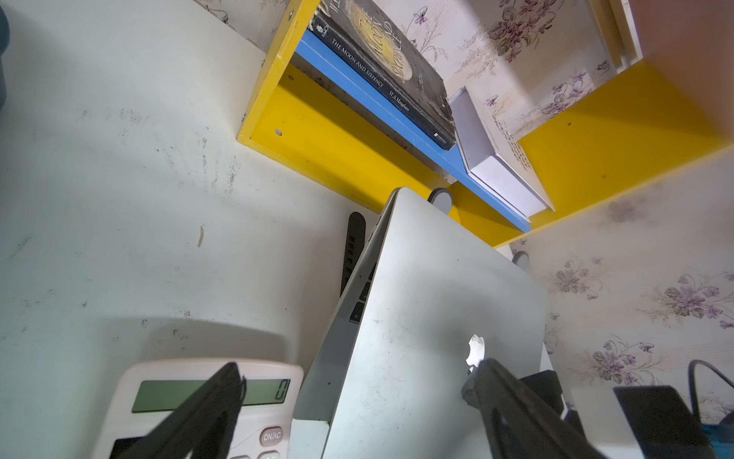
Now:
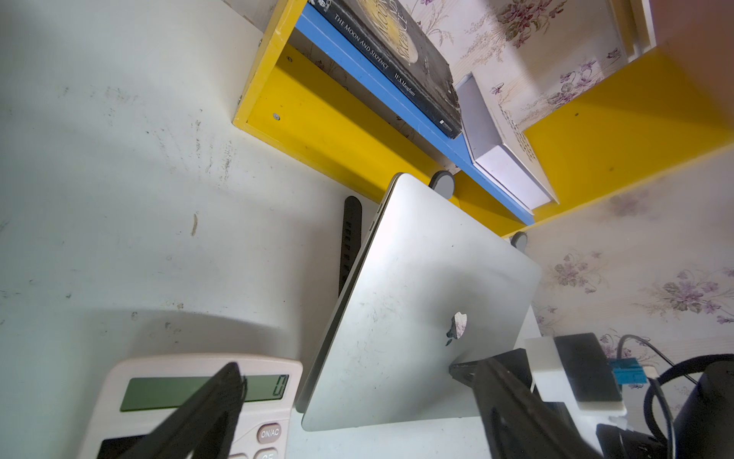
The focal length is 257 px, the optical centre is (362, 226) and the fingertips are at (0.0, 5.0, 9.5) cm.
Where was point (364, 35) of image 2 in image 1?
[360, 56]
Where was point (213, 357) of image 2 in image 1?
[217, 361]
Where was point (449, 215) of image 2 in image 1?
[450, 229]
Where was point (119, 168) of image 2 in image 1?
[131, 184]
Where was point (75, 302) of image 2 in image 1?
[90, 310]
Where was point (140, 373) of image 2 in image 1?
[151, 376]
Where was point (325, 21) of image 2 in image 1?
[323, 46]
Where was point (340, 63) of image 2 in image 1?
[338, 83]
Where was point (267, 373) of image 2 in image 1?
[269, 378]
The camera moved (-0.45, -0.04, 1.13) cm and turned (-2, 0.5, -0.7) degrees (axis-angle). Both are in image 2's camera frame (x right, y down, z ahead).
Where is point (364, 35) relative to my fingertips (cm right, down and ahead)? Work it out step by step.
Match in image 1: (360, 56)
Lens distortion: small
Corrected for the turn = (360, 56) rotated by (2, -0.5, 0.7) degrees = (360, 43)
Parallax in y = 43 - 35 = 8 px, too small to triangulate
Depth ≈ 24.4 cm
Right of the camera ≈ 0.2 cm
Down from the camera ≈ -17.0 cm
Offset = (right, down, depth) - fingertips = (0.2, -17.0, 24.4) - (0.0, 5.0, 9.5) = (0.2, -22.0, 14.9) cm
Between the fingers? no
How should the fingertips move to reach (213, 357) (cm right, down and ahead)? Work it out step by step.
Match in image 1: (217, 361)
Lens distortion: small
Corrected for the turn = (217, 361) rotated by (2, -0.5, 0.7) degrees = (215, 349)
Parallax in y = 349 - 357 = -8 px, too small to triangulate
Depth ≈ 17.4 cm
Right of the camera ≈ -10.1 cm
Down from the camera ≈ 8.3 cm
Offset = (right, down, depth) - fingertips = (-10.1, 8.3, 17.4) - (0.0, 5.0, 9.5) = (-10.1, 3.3, 7.9) cm
Between the fingers? no
